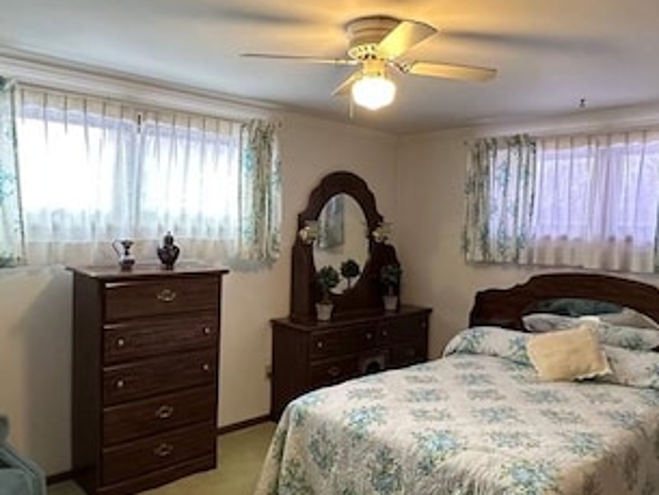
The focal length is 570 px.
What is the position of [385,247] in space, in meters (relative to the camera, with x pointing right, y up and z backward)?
(0.49, -0.01, -4.97)

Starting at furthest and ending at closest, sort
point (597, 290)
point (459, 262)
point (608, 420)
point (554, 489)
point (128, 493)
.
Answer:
point (459, 262), point (597, 290), point (128, 493), point (608, 420), point (554, 489)

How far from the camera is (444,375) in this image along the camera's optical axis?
10.7ft

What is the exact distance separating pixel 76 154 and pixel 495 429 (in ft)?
8.79

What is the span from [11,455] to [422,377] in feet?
6.71

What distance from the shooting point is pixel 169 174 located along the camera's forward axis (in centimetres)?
370

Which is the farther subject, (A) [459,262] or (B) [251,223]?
(A) [459,262]

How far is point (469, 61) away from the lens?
2937 millimetres

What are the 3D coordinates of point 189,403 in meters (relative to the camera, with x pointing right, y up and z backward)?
(-0.84, -0.94, -3.38)

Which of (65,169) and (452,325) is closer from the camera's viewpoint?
(65,169)

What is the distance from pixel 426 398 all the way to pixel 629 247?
6.47ft

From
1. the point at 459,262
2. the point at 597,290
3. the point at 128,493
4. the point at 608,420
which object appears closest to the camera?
the point at 608,420

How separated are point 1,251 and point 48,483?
1.39 meters

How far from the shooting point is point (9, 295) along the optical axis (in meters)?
3.12

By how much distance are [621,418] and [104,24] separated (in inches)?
114

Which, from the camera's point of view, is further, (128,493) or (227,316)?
(227,316)

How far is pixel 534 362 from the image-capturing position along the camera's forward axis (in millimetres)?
3283

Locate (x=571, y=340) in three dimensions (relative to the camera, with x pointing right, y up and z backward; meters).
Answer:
(1.39, -0.54, -3.25)

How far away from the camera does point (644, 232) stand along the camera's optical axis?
12.4ft

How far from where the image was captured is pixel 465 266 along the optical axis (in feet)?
15.6

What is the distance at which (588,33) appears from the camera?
2446mm

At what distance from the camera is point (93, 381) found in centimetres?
308

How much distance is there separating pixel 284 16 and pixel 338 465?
6.38 ft
